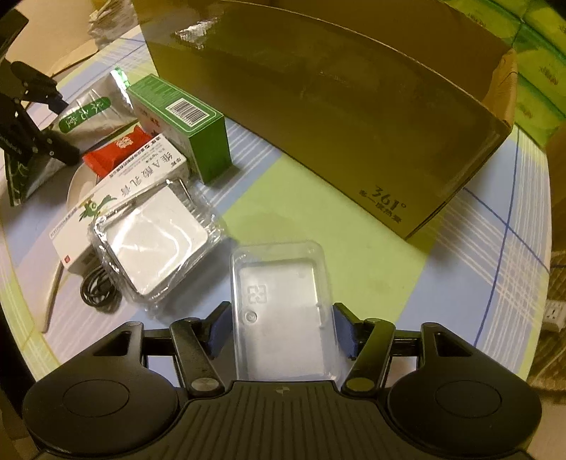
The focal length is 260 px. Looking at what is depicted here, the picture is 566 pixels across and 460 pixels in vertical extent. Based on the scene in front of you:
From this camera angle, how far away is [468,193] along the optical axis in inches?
8.28

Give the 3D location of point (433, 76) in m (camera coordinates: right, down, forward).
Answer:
(0.063, -0.070, 0.081)

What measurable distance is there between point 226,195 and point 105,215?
0.093 metres

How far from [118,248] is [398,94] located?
0.569 ft

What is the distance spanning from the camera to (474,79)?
0.628 feet

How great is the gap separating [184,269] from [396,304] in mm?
142

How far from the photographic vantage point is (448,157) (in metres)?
0.107

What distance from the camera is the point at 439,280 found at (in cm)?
17.8

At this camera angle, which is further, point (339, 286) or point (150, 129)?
point (150, 129)

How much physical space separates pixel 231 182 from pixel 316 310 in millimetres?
127

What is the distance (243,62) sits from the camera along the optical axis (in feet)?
0.491

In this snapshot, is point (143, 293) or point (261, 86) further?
point (261, 86)

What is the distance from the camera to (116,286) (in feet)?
0.459

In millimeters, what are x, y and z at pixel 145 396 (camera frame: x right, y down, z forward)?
(-32, 35, 48)

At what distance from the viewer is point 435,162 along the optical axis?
0.378 ft

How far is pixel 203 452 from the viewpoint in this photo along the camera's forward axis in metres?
0.035

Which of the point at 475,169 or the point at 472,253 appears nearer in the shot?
the point at 475,169
